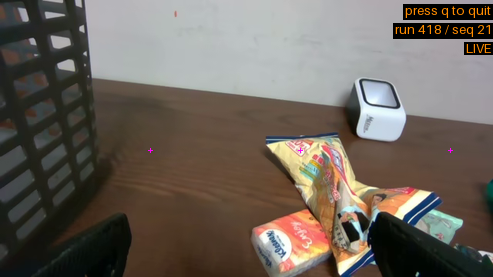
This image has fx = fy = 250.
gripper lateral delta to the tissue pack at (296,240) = 4.8 centimetres to the right
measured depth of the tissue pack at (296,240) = 24.2 centimetres
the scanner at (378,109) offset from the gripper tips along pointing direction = 36.8 centimetres
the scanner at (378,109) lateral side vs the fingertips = Right
